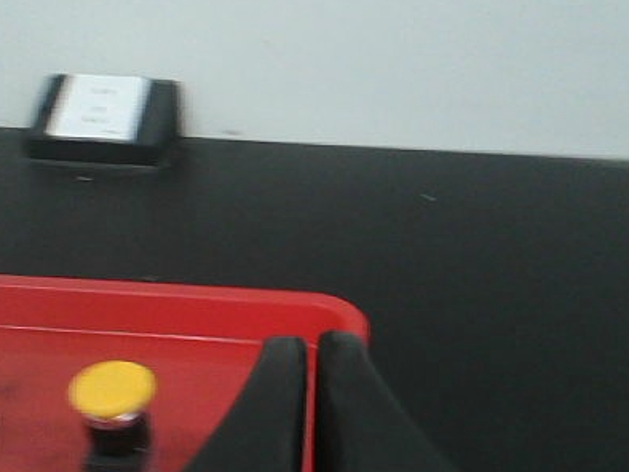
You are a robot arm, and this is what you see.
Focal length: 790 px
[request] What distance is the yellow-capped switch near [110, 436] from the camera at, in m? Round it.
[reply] It's roughly 0.40 metres from the lens.
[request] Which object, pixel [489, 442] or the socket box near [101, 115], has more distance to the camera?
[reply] My answer is the socket box near [101, 115].
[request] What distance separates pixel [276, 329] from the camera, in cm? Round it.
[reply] The depth is 55 centimetres.
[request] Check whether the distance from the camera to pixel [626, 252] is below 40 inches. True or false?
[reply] true
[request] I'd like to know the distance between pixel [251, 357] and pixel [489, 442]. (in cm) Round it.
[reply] Estimated: 17 centimetres.
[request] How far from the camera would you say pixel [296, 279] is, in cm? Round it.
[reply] 63 centimetres or so.
